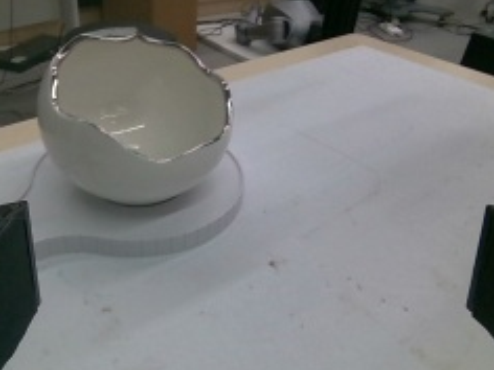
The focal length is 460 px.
After turning this image 90 degrees to the right, is the bowl at (135,124) in the top or bottom half?
Options: bottom | top
top
If this photo were printed on thin paper and viewed from the back against a light, which side would the bowl at (135,124) be on, left or right?
Options: left | right
right
